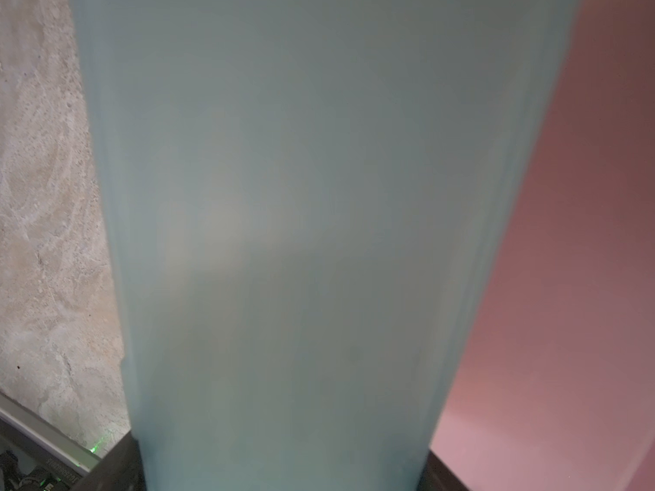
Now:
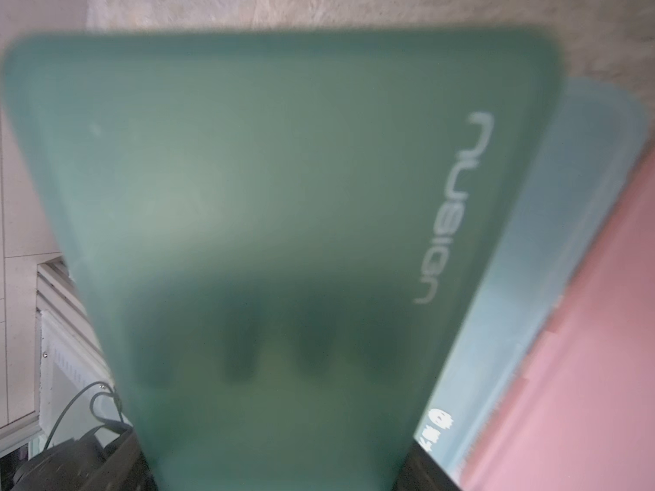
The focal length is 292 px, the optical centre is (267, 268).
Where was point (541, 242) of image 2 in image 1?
[399, 204]
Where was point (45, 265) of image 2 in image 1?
out of view
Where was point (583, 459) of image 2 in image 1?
[481, 455]
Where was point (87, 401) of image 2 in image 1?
out of view
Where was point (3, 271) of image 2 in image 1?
out of view
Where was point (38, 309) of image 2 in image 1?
out of view
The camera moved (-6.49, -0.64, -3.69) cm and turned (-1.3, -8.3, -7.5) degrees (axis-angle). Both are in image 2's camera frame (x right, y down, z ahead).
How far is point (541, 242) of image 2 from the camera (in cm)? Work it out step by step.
Same point in image 1: (399, 204)
Lens distortion: small
Without the rotation = (399, 204) rotated by (1.3, 8.3, 7.5) degrees = (463, 214)
Disparity in x = 463 − 541 = -78 px
Pixels from centre = 463 − 267 = 196 px
Depth = (focal length × move right − pixels from centre × move ahead) ÷ disparity = (292 × (-6.49) − 196 × (-3.69)) ÷ (-78) = (-1895.08 − (-723.24)) ÷ (-78) = -1171.84 ÷ (-78) = 15.0 cm
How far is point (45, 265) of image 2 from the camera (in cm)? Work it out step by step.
Same point in image 1: out of view, so can't triangulate
Depth ≈ 44.0 cm
